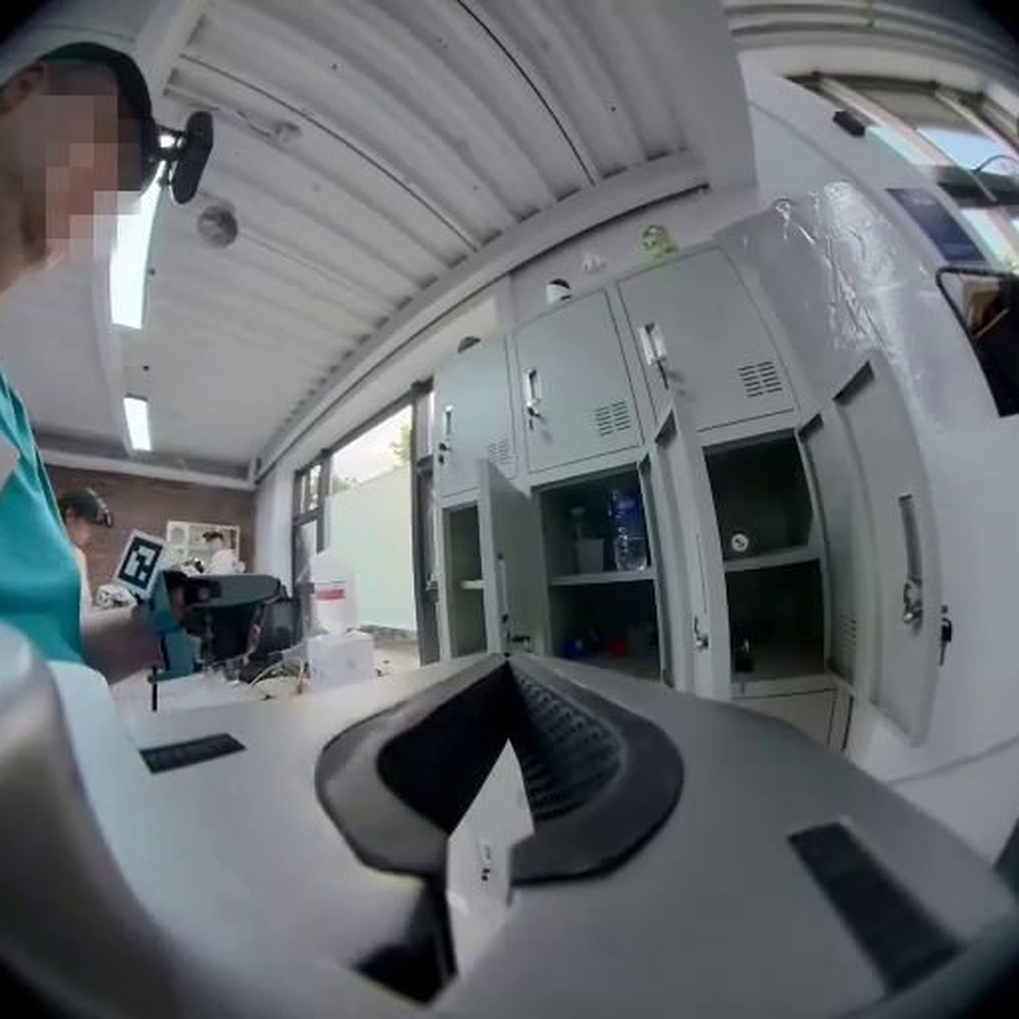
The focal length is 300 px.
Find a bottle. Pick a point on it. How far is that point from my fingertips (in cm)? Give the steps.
Where the fingertips would meet: at (489, 648), depth ~ 10.7 cm
Bottle: at (627, 510), depth ~ 62.7 cm
Forward = object depth - fingertip depth = 62.7 - 10.7 = 52.0 cm
Right of the fingertips ~ 26.6 cm
Down from the fingertips ~ -4.6 cm
Total distance = sqrt(forward**2 + right**2 + down**2) = sqrt(52.0**2 + 26.6**2 + (-4.6)**2) = 58.6 cm
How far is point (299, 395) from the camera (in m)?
2.55
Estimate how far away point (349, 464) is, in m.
2.90
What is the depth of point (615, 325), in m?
0.60
